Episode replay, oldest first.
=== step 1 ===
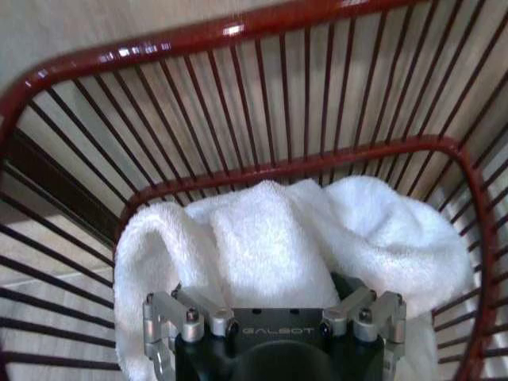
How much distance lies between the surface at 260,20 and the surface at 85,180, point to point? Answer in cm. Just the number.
25.1
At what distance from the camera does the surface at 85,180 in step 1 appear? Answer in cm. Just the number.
30.2
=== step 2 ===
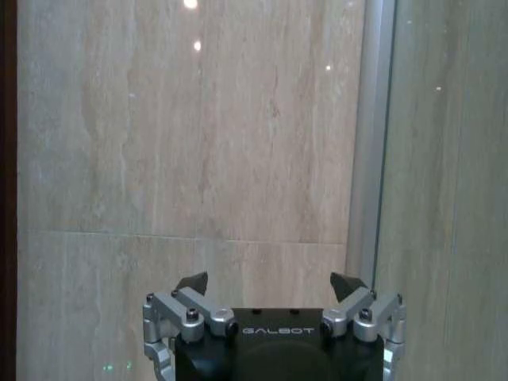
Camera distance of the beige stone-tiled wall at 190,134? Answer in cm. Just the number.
36.6
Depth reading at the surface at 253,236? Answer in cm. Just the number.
38.8
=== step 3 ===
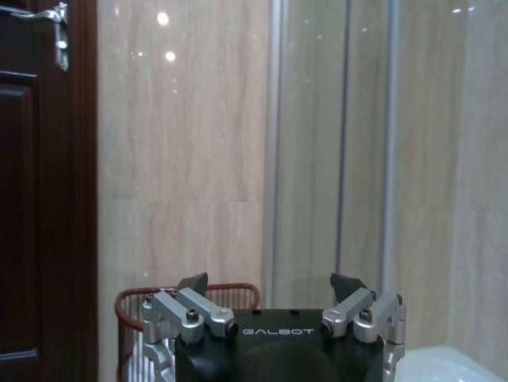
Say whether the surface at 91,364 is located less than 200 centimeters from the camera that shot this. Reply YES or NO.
YES.
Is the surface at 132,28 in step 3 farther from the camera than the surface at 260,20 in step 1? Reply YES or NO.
YES.
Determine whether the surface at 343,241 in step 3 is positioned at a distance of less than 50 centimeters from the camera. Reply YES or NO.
NO.
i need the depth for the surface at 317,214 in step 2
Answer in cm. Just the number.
40.1
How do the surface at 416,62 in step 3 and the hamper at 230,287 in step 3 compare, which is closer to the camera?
hamper at 230,287 in step 3
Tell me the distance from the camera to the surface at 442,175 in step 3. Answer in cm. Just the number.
101.9
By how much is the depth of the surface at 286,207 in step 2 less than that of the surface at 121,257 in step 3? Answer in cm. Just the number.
34.1
